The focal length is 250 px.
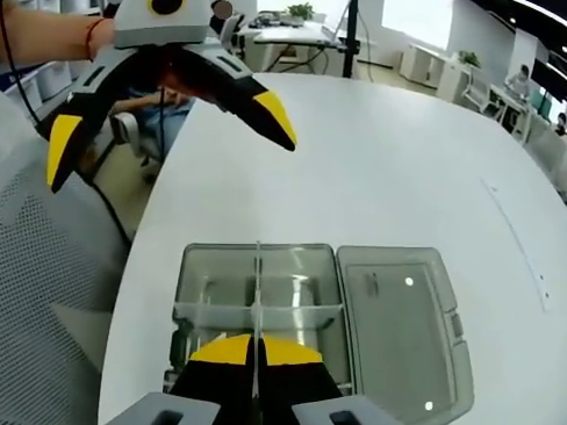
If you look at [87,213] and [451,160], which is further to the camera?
[451,160]

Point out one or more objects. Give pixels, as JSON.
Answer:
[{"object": "thin clear divider", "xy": [256, 280]}]

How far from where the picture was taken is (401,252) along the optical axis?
203 mm

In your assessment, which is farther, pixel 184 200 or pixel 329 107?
pixel 329 107

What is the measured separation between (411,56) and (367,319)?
4.86 m

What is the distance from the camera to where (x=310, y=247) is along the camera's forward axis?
0.19m

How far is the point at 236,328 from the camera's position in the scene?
17.5 cm

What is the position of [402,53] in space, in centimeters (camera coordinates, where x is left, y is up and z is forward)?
(-243.7, 313.9, 371.5)

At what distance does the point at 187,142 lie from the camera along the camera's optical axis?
358 millimetres

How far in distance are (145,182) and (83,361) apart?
4.603 feet

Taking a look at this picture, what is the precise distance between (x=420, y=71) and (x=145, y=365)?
197.71 inches

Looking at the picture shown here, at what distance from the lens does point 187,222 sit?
9.79 inches

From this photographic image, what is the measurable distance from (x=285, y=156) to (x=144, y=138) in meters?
0.91

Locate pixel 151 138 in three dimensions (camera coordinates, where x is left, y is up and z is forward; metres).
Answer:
(0.575, 0.339, 0.948)

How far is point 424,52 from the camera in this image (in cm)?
315.2

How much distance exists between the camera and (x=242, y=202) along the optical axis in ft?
0.90

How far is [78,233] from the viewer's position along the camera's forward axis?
0.17 meters

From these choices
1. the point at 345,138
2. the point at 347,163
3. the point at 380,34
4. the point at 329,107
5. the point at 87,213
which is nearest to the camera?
the point at 87,213
